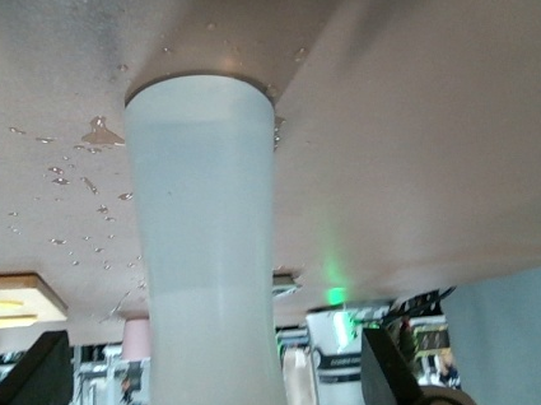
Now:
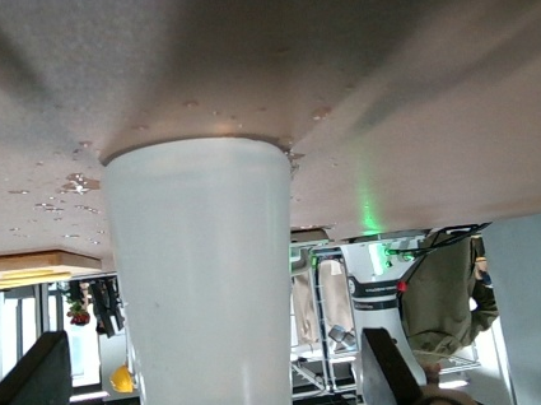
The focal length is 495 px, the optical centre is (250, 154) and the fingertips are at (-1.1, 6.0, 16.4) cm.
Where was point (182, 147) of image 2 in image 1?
[196, 83]
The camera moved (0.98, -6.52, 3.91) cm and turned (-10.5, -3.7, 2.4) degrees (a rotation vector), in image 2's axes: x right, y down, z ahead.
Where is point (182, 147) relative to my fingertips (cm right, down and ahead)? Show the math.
Match in image 1: (196, 83)
Lens distortion: small
With the camera's turn undone = (196, 83) rotated by (10.5, 3.7, -2.4) degrees = (222, -11)
Parallax in y = -11 - 147 = -158 px
Pixels from centre = -11 - 154 = -165 px
Depth = (focal length * move down - pixels from centre * move ahead) / parallax = (495 * (-6.52) - (-165) * 3.91) / (-158) = (-3227.4 - (-645.15)) / (-158) = -2582.25 / (-158) = 16.3 cm
Right of the camera = (x - centre x) * depth / focal length = (182 - 250) * 16.3 / 495 = -2.2 cm
Down from the camera = (y - centre y) * depth / focal length = (147 - 154) * 16.3 / 495 = -0.2 cm
Offset = (right, down, depth) - fingertips = (-2.2, -0.2, 16.3) - (-1.1, 6.0, 16.4) = (-1.1, -6.2, -0.1) cm
Between the fingers? no
